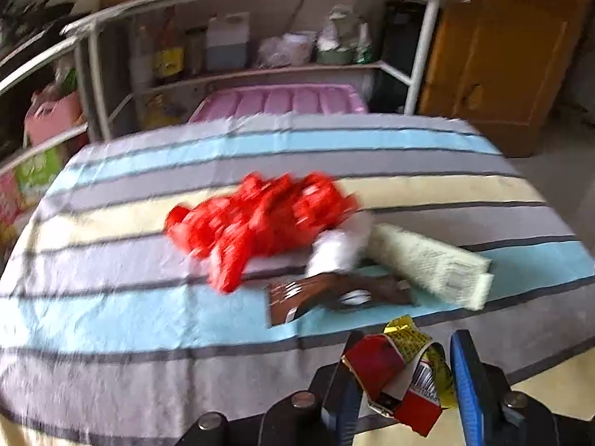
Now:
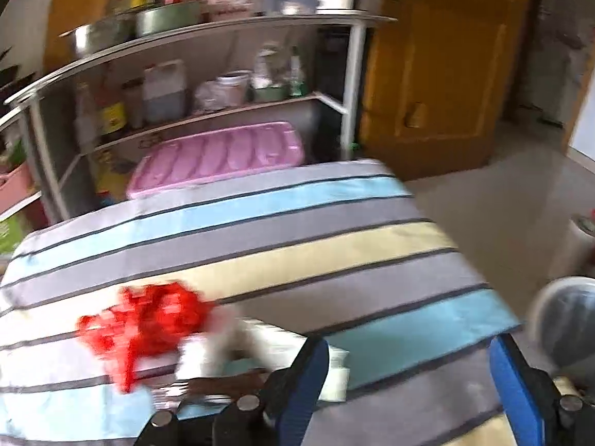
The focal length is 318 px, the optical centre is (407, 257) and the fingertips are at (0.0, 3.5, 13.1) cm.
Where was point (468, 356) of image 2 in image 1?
[574, 290]
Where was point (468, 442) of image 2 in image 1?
[583, 361]
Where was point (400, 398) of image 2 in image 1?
[525, 316]
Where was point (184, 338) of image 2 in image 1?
[316, 233]
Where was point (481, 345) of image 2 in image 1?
[583, 283]
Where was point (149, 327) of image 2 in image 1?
[277, 216]
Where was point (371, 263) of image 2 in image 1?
[484, 202]
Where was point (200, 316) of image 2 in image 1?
[339, 211]
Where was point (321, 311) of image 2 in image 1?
[447, 233]
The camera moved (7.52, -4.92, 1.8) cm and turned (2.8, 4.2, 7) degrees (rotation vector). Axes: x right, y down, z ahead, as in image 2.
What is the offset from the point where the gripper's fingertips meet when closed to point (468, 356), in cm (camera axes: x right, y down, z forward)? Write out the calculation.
Same point in image 1: (574, 290)
Lens distortion: too large to triangulate
Depth by eye ≈ 22.0 cm
Right of the camera ≈ 4.4 cm
Down from the camera ≈ 7.2 cm
Offset = (right, down, depth) - fingertips = (4.4, 7.2, 22.0) - (0.0, 3.5, 13.1) = (4.4, 3.7, 8.9) cm
Between the fingers? no
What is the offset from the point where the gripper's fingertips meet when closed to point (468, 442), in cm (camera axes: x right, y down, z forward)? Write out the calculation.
Same point in image 1: (583, 361)
Lens distortion: too large to triangulate
Depth by eye ≈ 17.1 cm
Right of the camera ≈ 3.8 cm
Down from the camera ≈ 11.5 cm
Offset = (right, down, depth) - fingertips = (3.8, 11.5, 17.1) - (0.0, 3.5, 13.1) = (3.8, 8.0, 4.0) cm
Between the fingers? no
